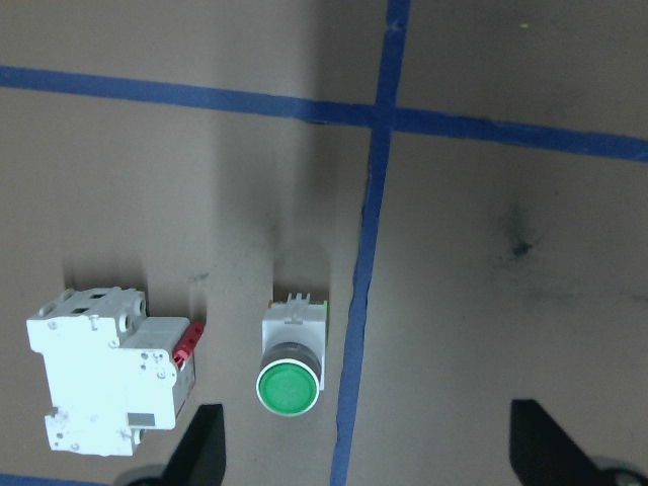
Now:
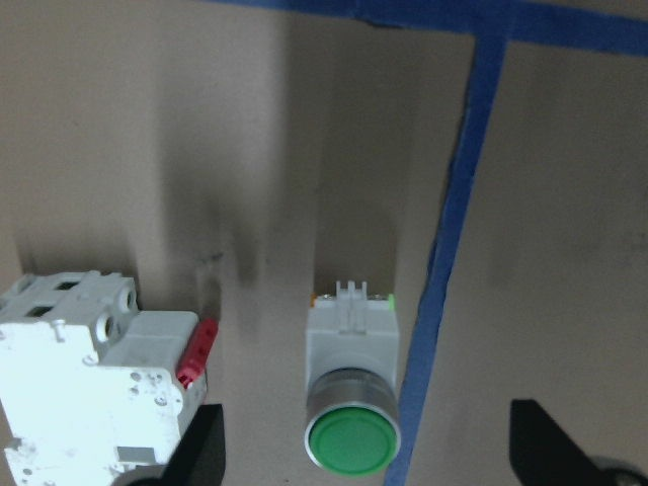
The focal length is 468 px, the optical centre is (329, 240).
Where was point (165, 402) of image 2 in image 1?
[164, 376]
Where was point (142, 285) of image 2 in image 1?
[150, 297]
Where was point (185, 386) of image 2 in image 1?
[179, 365]
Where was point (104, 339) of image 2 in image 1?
[124, 330]
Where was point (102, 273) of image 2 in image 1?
[122, 288]
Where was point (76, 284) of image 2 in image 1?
[104, 295]
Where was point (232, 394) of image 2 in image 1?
[214, 383]
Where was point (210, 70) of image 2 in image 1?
[202, 150]
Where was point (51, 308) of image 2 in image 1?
[87, 309]
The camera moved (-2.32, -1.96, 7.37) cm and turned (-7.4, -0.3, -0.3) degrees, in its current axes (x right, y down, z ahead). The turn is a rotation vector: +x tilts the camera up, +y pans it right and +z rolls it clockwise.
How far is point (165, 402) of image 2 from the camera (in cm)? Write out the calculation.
In image 1: (164, 376)
Lens distortion: small
With the camera's turn undone = (164, 376) rotated by (7.4, 0.3, 0.3) degrees = (171, 311)
Shift in y = 311 - 402 = -91 px
Pixels from centre = 311 - 240 = 71 px
Depth = (focal length * move down - pixels from centre * move ahead) / shift = (468 * (-1.96) - 71 * 7.37) / (-91) = (-917.28 - 523.27) / (-91) = -1440.55 / (-91) = 15.8 cm
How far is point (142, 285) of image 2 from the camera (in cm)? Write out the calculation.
In image 1: (150, 297)
Lens distortion: small
With the camera's turn undone = (150, 297) rotated by (7.4, 0.3, 0.3) degrees = (154, 235)
Shift in y = 235 - 285 = -50 px
Pixels from centre = 235 - 240 = -5 px
Depth = (focal length * move down - pixels from centre * move ahead) / shift = (468 * (-1.96) - (-5) * 7.37) / (-50) = (-917.28 - (-36.85)) / (-50) = -880.43 / (-50) = 17.6 cm
